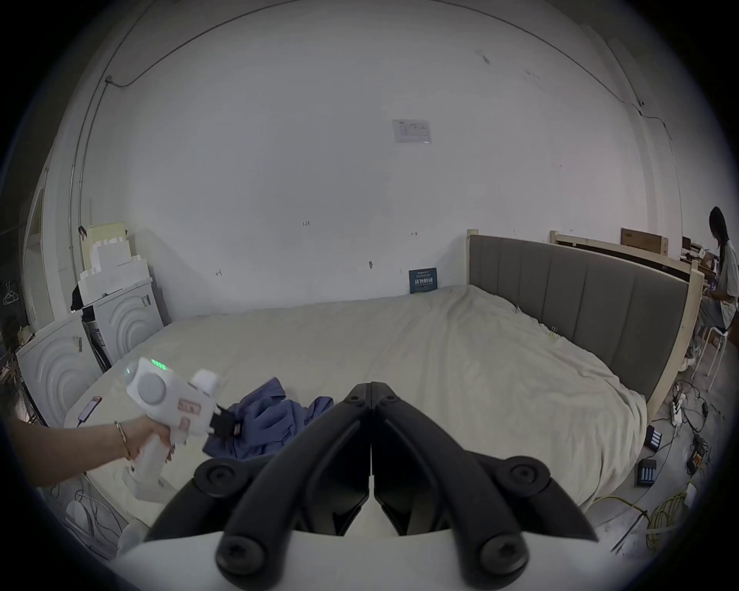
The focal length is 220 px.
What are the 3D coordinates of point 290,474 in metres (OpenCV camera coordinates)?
(-0.022, 0.050, 0.045)

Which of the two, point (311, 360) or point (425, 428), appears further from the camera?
point (311, 360)

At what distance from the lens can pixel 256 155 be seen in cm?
101.4

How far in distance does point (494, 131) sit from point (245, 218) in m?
1.714

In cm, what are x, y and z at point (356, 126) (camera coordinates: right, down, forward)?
(-7.1, -97.4, 101.4)

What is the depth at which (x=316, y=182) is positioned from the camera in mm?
1101

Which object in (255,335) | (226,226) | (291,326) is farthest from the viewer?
(226,226)

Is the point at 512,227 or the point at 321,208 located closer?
the point at 321,208

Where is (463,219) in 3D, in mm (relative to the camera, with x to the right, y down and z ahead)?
(579, -471, 1210)

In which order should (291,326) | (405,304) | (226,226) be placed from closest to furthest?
(291,326), (405,304), (226,226)

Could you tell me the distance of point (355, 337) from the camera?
778 millimetres

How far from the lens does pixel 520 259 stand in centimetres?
71.4

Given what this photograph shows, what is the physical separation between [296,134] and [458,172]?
995 millimetres

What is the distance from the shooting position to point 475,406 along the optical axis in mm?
403

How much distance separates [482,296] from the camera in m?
0.930

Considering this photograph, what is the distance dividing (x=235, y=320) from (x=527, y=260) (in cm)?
141.6

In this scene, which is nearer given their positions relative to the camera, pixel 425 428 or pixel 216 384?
pixel 425 428

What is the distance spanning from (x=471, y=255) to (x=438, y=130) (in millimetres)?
800

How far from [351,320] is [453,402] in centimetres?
59.3

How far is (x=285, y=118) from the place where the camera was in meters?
0.957

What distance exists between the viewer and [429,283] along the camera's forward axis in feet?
4.316

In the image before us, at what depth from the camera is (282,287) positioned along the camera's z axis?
1.256 meters

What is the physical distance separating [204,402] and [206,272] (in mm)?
1323
